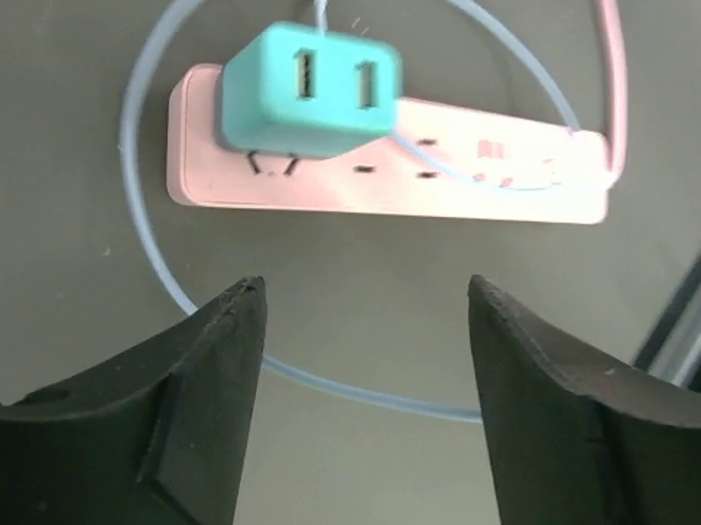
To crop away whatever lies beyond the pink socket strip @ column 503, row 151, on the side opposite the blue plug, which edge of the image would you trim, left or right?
Right.
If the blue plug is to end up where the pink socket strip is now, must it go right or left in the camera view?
Right.
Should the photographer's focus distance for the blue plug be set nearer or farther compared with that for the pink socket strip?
Nearer.
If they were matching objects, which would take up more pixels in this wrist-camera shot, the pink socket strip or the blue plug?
The blue plug.
